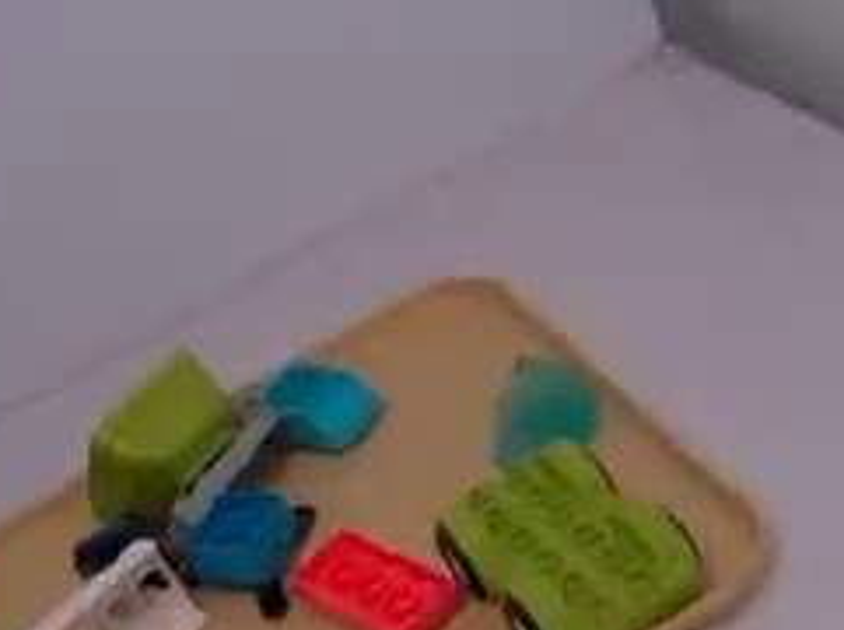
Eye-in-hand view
I'm curious how wide the car at (590, 565) is. Roughly is fine. Close to 2 inches.
how far apart the car at (590, 565) and the wheel at (520, 617)
Roughly is fine. Somewhere around 1 inch.
